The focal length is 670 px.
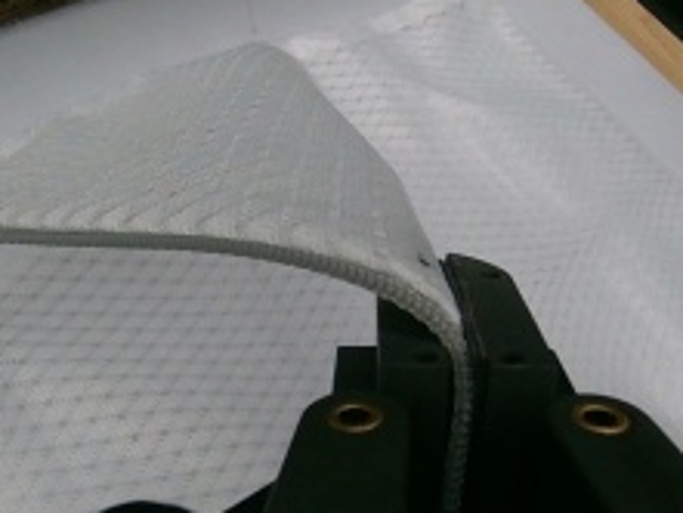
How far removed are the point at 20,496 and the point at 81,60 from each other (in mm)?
157

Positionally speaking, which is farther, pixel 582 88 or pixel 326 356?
pixel 582 88

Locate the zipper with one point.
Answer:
[109, 242]

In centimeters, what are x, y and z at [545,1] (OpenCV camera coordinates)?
(10.5, -13.1, 34.6)

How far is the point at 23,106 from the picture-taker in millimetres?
243

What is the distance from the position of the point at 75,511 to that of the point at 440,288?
0.140 m

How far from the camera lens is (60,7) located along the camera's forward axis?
268 mm

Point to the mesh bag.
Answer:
(156, 149)

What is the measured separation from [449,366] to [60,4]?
0.248m

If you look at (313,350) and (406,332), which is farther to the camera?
(313,350)

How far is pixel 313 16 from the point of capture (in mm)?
299

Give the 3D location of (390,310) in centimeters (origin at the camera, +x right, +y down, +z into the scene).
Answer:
(0.7, 0.8, 9.4)

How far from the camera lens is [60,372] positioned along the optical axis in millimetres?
198

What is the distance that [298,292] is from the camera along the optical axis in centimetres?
22.7

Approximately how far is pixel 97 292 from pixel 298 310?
0.063 meters

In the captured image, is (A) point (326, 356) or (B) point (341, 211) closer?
(B) point (341, 211)

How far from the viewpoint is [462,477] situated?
80 mm

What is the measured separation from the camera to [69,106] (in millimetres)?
247

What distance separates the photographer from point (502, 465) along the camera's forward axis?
7.9 centimetres
